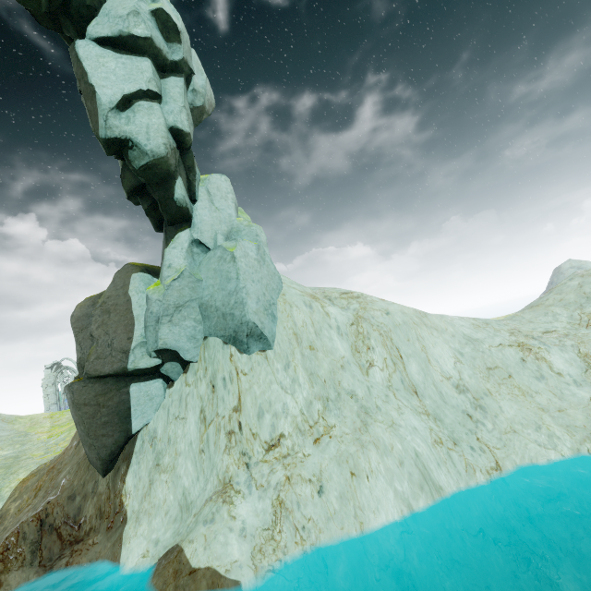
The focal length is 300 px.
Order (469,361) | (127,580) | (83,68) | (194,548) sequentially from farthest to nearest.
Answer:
(469,361) → (83,68) → (127,580) → (194,548)

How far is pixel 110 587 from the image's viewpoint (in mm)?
11812

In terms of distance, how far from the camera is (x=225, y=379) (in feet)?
50.8

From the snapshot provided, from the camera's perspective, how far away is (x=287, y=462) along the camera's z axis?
1311 centimetres

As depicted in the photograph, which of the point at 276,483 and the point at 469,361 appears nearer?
the point at 276,483

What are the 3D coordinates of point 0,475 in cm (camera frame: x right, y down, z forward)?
(-2148, 1308, 2152)

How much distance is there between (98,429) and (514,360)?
74.8 ft

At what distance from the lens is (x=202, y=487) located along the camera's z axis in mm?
13688

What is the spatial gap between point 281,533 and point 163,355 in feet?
33.5

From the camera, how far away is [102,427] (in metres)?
15.8

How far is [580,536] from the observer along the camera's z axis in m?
11.0

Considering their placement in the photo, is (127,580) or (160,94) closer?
(127,580)

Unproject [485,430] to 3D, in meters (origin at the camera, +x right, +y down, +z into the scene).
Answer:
(8.98, 6.40, 13.98)

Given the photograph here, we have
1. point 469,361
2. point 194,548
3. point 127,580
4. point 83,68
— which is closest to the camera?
point 194,548

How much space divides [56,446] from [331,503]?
28.6 meters

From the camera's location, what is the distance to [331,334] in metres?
16.8

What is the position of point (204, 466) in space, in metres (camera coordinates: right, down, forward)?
(-4.37, 8.22, 14.19)

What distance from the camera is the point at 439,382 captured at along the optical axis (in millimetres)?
15688

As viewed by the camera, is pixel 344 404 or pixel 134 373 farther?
pixel 134 373

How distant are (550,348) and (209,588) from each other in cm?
1940

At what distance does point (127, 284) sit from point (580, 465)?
78.0 ft

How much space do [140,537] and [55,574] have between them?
4250 mm

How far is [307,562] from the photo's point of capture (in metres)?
10.5
